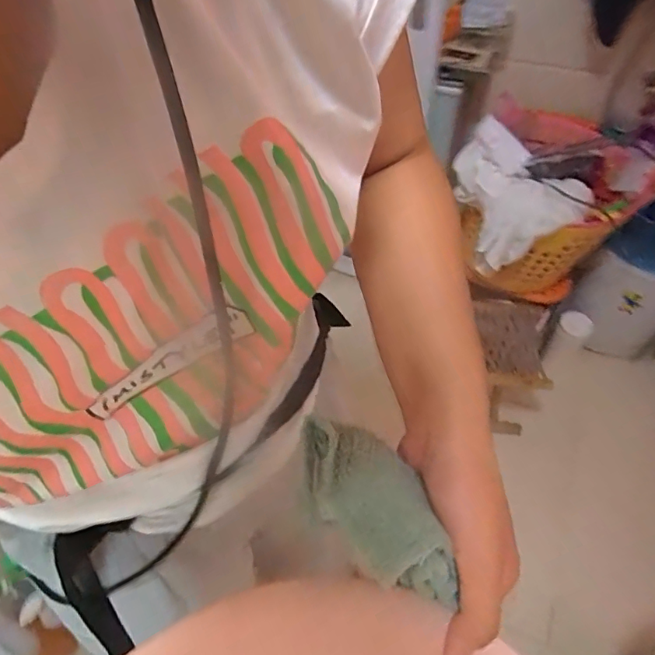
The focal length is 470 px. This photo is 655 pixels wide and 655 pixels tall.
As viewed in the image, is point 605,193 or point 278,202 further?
point 605,193

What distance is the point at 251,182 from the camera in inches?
8.35

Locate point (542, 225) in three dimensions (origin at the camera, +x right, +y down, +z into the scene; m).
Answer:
(0.463, -0.220, 1.007)

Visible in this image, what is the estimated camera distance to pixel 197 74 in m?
0.181

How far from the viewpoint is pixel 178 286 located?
220 mm

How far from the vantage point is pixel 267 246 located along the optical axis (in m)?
0.229

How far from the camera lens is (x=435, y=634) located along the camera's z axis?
270 millimetres

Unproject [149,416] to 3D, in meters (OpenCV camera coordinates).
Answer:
(-0.095, 0.047, 0.249)

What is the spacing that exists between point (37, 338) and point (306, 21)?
0.168 metres

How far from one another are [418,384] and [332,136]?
0.155 m

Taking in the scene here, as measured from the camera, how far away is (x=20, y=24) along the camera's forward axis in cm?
14.5

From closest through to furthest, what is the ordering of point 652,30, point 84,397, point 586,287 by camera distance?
1. point 84,397
2. point 652,30
3. point 586,287

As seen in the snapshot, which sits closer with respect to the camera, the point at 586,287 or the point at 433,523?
the point at 433,523

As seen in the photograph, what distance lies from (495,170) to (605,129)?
481mm

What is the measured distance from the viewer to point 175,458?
27.3 cm

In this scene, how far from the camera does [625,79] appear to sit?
3.945 ft

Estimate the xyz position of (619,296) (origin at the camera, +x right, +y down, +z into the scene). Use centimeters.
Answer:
(79.9, -8.4, 127.9)

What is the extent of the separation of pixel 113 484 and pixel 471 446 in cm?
20.1

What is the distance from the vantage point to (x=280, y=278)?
0.239 metres

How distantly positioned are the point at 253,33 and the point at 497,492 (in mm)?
254

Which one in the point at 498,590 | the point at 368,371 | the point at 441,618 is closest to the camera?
the point at 498,590

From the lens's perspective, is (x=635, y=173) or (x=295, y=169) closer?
(x=295, y=169)

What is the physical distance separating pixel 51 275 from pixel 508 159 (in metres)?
1.080
